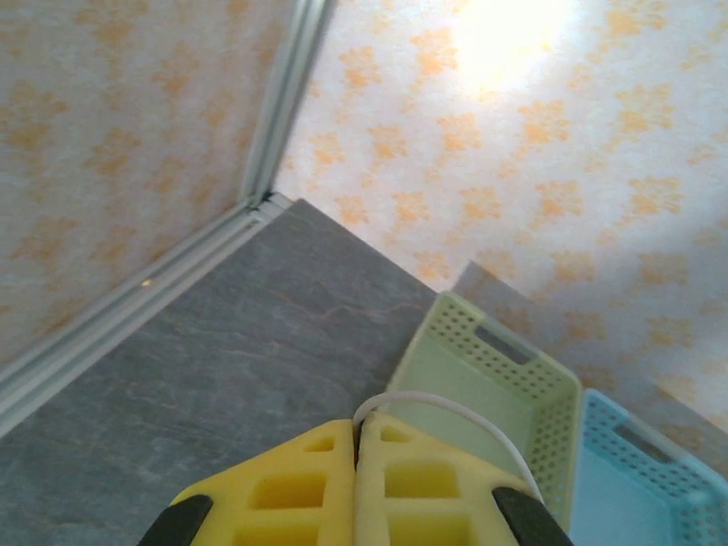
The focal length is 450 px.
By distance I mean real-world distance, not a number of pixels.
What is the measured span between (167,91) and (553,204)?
0.434 meters

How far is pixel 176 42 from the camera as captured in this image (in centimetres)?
38.1

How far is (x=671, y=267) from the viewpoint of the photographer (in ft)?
1.676

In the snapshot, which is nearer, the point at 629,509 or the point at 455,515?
the point at 455,515

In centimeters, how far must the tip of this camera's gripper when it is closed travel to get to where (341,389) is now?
43.2

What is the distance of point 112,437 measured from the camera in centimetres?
39.6

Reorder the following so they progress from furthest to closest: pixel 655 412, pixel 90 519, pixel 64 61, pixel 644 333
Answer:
pixel 655 412 > pixel 644 333 > pixel 90 519 > pixel 64 61

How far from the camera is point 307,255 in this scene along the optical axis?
0.623 metres

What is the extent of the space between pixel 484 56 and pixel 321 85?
0.209 meters

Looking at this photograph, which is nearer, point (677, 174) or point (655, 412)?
point (677, 174)

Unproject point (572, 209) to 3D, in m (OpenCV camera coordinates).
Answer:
(0.252, -0.076, 0.524)

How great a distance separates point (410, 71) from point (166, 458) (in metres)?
0.480

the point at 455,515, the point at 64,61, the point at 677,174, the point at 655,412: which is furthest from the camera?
the point at 655,412

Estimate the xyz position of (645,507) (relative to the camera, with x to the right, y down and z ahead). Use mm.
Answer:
(367, 299, 566)

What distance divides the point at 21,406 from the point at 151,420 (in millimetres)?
110

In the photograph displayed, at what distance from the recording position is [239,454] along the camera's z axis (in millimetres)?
428

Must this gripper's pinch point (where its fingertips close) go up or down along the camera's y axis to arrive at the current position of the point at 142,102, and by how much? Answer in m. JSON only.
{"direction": "up", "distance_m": 0.185}

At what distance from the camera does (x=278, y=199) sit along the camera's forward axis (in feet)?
2.267

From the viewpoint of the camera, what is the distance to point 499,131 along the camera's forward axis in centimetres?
51.2

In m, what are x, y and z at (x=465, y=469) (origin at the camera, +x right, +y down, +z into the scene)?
(0.017, 0.030, 0.069)

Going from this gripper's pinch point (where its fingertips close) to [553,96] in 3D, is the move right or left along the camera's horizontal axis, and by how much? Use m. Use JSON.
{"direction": "right", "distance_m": 0.204}

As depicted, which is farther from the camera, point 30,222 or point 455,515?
point 30,222

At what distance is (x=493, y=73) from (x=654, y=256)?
0.917ft

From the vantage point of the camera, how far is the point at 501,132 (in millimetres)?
512

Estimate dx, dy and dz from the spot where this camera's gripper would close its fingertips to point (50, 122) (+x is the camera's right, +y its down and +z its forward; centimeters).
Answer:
(-22.4, -14.5, 22.7)

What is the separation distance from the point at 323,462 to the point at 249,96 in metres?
0.541

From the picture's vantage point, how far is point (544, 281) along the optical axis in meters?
0.592
